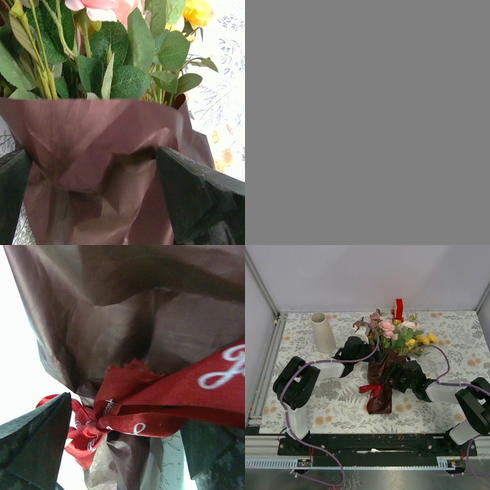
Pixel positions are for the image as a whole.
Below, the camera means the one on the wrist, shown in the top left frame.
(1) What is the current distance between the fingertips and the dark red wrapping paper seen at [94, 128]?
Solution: 3.0 cm away.
